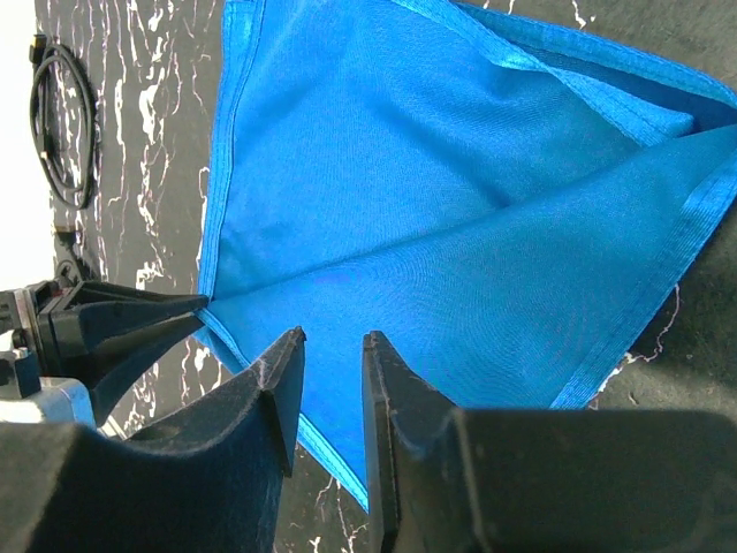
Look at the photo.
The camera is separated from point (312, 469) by 307 mm.
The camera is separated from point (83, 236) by 521 mm.
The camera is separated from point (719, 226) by 148 mm.
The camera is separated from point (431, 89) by 198 mm.
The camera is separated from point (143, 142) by 386 mm.
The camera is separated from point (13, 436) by 32 mm.
